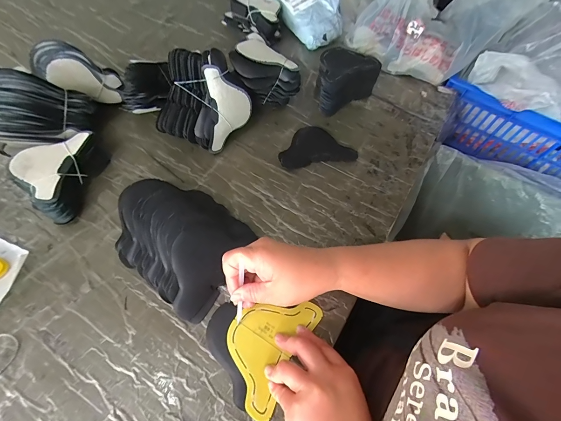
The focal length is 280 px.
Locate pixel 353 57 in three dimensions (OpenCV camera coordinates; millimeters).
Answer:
(145, -302, 552)

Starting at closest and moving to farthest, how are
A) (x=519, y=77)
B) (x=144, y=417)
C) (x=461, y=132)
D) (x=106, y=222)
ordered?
(x=144, y=417), (x=106, y=222), (x=519, y=77), (x=461, y=132)

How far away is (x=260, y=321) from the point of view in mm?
349

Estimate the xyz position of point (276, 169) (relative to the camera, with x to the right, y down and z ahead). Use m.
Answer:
(-0.007, -0.072, 0.488)

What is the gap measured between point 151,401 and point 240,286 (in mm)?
158

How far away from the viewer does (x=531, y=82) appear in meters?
0.539

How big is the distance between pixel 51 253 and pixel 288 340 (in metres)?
0.343

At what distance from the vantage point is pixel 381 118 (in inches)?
22.70

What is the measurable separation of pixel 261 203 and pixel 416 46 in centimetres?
47.4

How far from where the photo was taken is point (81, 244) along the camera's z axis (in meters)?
0.395

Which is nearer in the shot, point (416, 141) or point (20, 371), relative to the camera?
point (20, 371)

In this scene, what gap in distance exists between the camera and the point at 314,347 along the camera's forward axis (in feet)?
1.001

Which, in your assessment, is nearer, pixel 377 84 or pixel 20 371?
pixel 20 371

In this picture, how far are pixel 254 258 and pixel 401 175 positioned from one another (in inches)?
13.44

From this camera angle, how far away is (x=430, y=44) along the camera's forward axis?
1.852 ft

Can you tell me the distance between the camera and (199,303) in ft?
1.171

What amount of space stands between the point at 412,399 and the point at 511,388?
73mm

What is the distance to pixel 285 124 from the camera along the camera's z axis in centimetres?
55.3

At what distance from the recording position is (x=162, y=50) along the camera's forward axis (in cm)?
65.3

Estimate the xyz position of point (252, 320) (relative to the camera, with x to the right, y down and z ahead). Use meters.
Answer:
(-0.035, 0.138, 0.349)

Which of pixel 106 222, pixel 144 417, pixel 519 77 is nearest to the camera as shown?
pixel 144 417

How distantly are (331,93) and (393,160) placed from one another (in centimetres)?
17.3

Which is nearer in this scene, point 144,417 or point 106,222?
point 144,417
